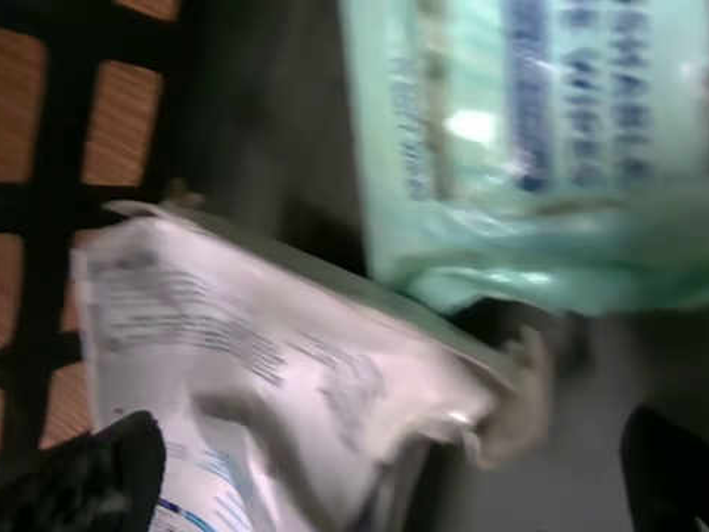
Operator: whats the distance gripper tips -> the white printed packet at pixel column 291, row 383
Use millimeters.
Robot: Around 23 millimetres
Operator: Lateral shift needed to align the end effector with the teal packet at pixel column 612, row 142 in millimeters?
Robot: Right 30 millimetres
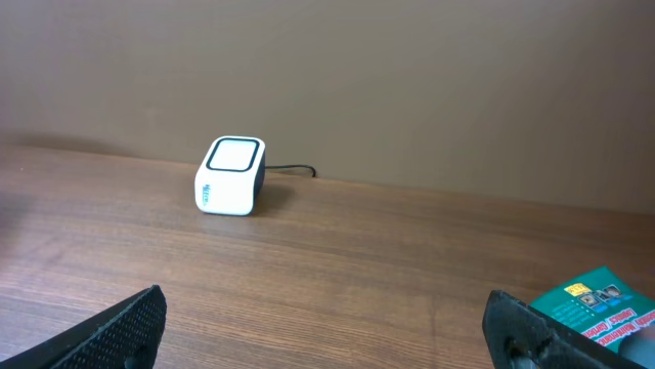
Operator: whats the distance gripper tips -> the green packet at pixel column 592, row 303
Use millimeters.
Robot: Around 341 millimetres
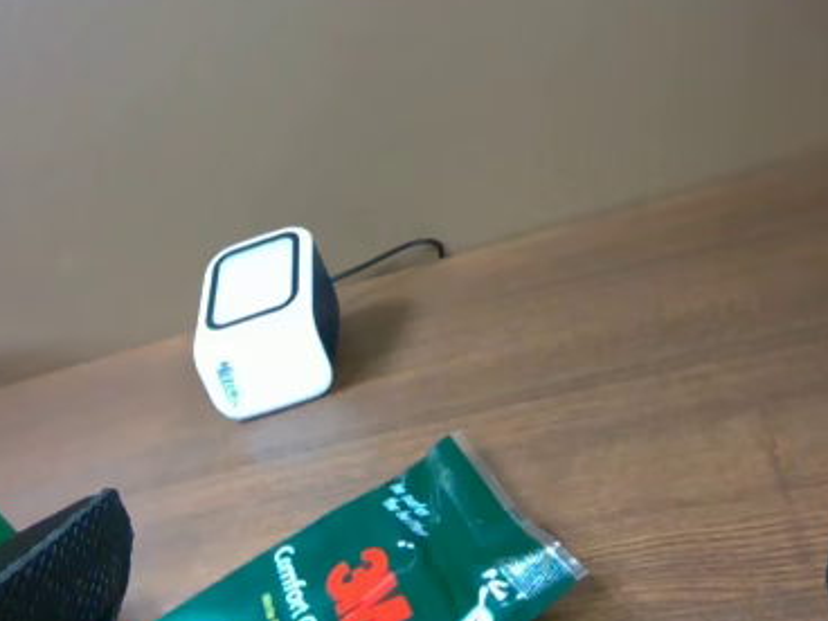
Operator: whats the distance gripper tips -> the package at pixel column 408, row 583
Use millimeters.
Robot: Around 247 millimetres
